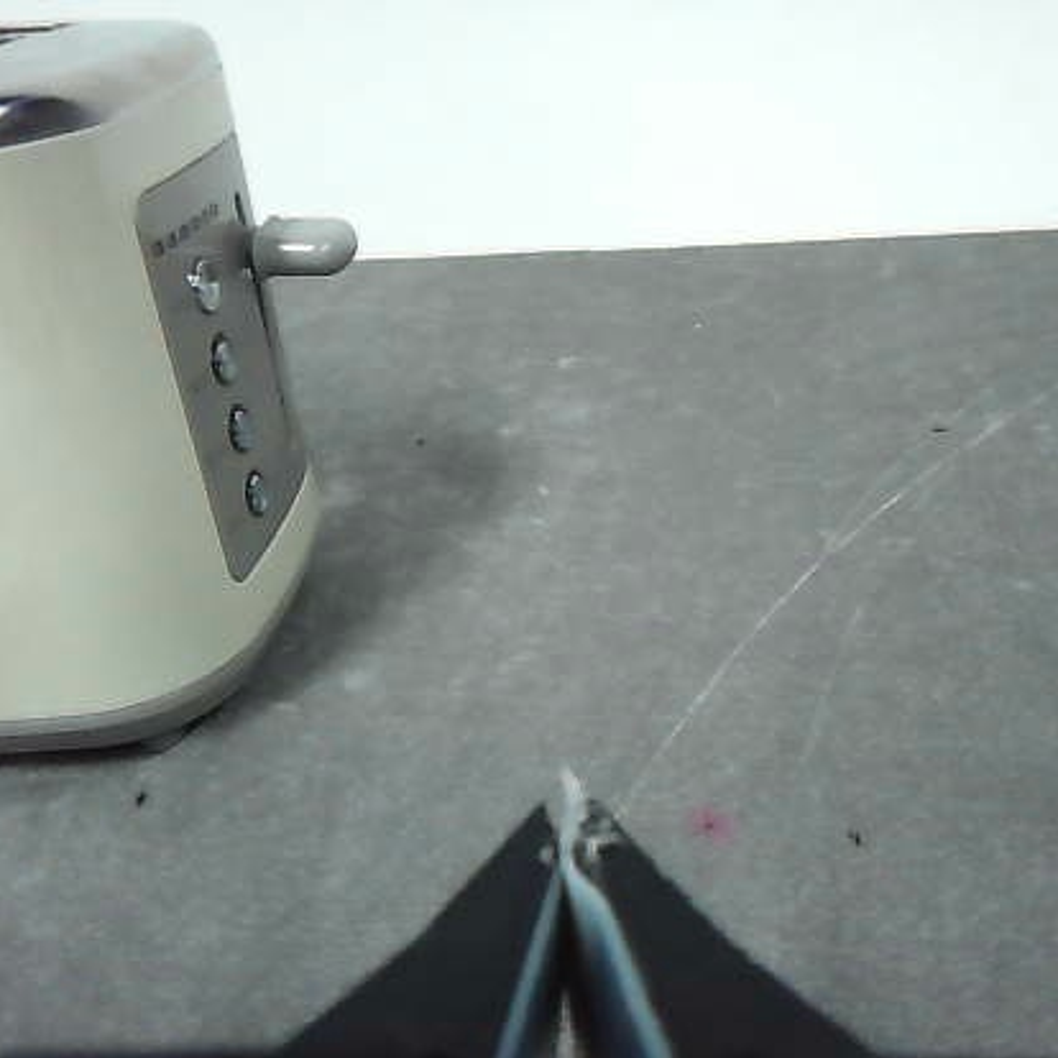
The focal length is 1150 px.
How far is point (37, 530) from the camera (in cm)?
29.3
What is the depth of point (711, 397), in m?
0.54
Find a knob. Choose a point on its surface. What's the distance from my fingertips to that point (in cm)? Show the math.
Where the fingertips would meet: at (568, 832), depth ≈ 13.4 cm
Knob: at (290, 244), depth ≈ 34.1 cm
Ahead = object depth − fingertip depth = 34.1 − 13.4 = 20.7 cm
Right of the fingertips ≈ -8.2 cm
Down from the fingertips ≈ -13.4 cm
Straight-line distance = √(ahead² + right² + down²) = √(20.7² + (-8.2)² + (-13.4)²) = 26.0 cm
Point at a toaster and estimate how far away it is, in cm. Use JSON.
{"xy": [24, 525], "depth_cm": 29.1}
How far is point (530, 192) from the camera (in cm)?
72.7
